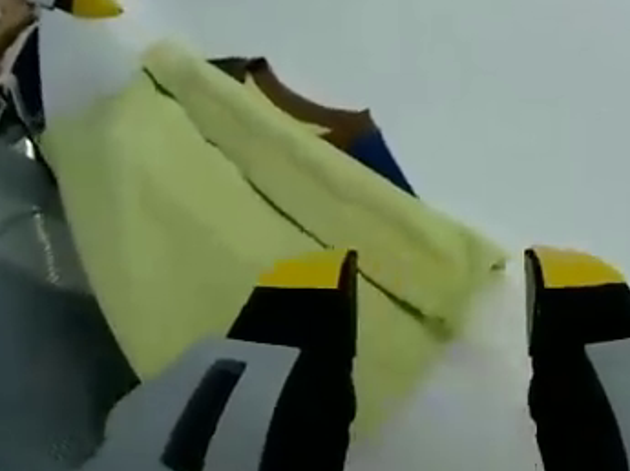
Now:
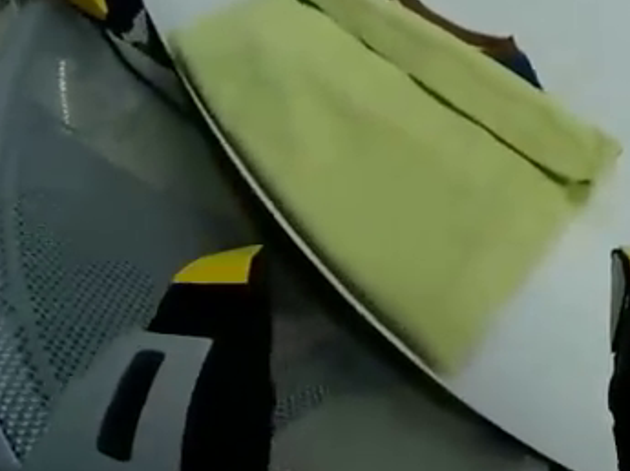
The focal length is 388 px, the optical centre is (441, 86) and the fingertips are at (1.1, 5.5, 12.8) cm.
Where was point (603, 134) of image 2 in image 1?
[476, 238]
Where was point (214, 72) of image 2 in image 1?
[69, 179]
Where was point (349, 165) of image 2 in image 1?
[171, 291]
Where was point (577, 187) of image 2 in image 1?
[437, 323]
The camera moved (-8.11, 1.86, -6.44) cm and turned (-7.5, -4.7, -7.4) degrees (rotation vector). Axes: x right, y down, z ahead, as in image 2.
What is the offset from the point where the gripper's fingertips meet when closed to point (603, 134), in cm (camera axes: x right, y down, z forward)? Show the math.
In image 1: (476, 238)
Lens distortion: too large to triangulate
Depth ≈ 23.3 cm
Right of the camera ≈ 10.4 cm
Down from the camera ≈ 3.1 cm
From the fingertips = (right, down, depth) - fingertips = (10.4, 3.1, 23.3) - (1.1, 5.5, 12.8) = (9.3, -2.4, 10.5) cm
Would the fingertips close on that exact spot? no
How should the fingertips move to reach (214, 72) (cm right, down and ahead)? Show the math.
In image 1: (69, 179)
Lens distortion: too large to triangulate
Depth ≈ 27.8 cm
Right of the camera ≈ -18.6 cm
Down from the camera ≈ -1.2 cm
From the fingertips = (right, down, depth) - fingertips = (-18.6, -1.2, 27.8) - (1.1, 5.5, 12.8) = (-19.7, -6.7, 15.0) cm
Would the fingertips close on that exact spot? no
